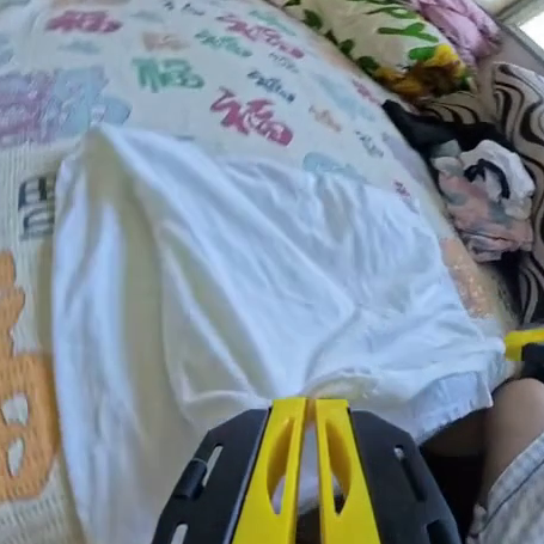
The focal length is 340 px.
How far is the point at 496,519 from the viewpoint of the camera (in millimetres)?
278

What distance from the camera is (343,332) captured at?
1.029 ft

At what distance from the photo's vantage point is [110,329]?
21.2cm

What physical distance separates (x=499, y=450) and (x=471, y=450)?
9.1 centimetres

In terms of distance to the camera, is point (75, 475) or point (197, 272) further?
point (197, 272)

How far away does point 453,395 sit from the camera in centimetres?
37.3

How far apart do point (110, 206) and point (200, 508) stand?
261 millimetres

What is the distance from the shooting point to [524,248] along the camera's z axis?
647 mm

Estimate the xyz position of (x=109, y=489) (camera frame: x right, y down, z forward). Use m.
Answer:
(-0.101, 0.118, 0.157)

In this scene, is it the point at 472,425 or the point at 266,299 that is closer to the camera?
the point at 266,299

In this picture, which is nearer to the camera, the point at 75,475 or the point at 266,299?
the point at 75,475

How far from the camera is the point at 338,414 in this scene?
0.332 ft

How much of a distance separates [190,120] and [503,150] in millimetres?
678

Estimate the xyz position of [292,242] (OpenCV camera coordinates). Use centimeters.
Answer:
(2.0, -3.0, 34.6)

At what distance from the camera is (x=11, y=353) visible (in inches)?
6.98

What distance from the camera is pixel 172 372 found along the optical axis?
218mm

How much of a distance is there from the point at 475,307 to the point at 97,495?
0.609 meters

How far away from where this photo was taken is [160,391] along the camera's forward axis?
207 mm

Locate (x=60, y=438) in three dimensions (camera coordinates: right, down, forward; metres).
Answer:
(-0.130, 0.086, 0.163)

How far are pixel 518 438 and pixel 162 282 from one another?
522 millimetres

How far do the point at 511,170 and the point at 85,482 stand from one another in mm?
863

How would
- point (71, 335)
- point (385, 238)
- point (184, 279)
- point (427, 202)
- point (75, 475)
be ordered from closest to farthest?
point (75, 475), point (71, 335), point (184, 279), point (385, 238), point (427, 202)

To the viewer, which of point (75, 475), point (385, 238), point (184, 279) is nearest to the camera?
point (75, 475)
